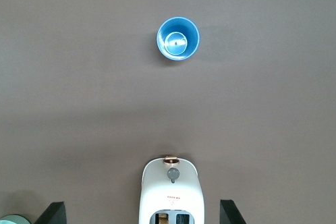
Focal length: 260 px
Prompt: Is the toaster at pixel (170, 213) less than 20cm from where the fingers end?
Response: No

